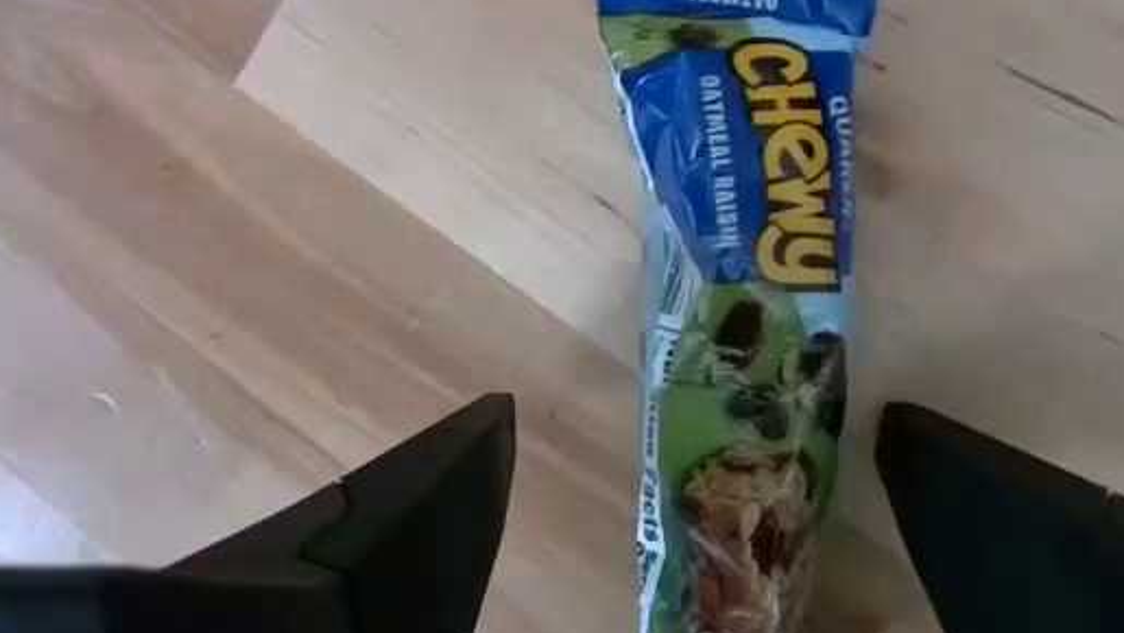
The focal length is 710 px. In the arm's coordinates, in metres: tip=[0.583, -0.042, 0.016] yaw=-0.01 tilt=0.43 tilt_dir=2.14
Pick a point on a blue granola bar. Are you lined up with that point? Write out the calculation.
Blue granola bar: at (747, 328)
Going straight down, the gripper lands at: (717, 435)
Offset right in the image ≈ 0.006 m
Offset up in the image ≈ 0.017 m
Image right, in the arm's axes = (cos(yaw), sin(yaw)) = (cos(-0.01), sin(-0.01)) = (1.000, -0.010)
Image up, in the arm's axes = (-sin(yaw), cos(yaw)) = (0.010, 1.000)
Move = offset right · image right + offset up · image up = 0.006 · (1.000, -0.010) + 0.017 · (0.010, 1.000) = (0.006, 0.017) m
Goal = tip + move = (0.583, -0.042) + (0.006, 0.017) = (0.589, -0.025) m
Length of the move = √(0.006² + 0.017²) = 0.018 m
Lined up (within 0.02 m)? 0.018 < 0.02, so yes
